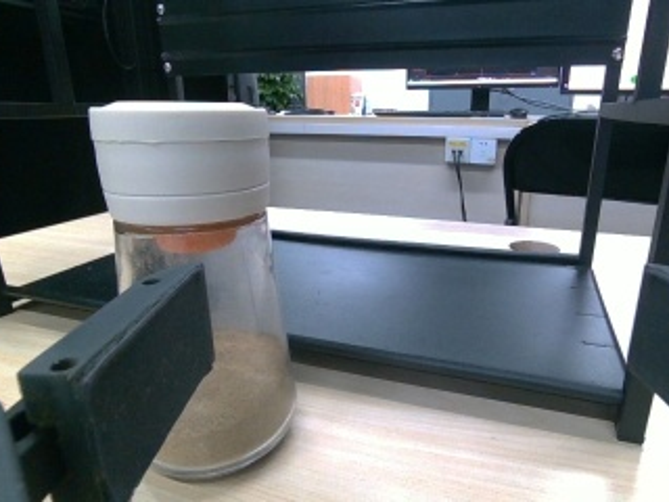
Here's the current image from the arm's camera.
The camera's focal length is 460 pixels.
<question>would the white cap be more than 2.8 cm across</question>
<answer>Yes</answer>
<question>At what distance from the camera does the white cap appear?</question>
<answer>Approximately 16.2 cm</answer>
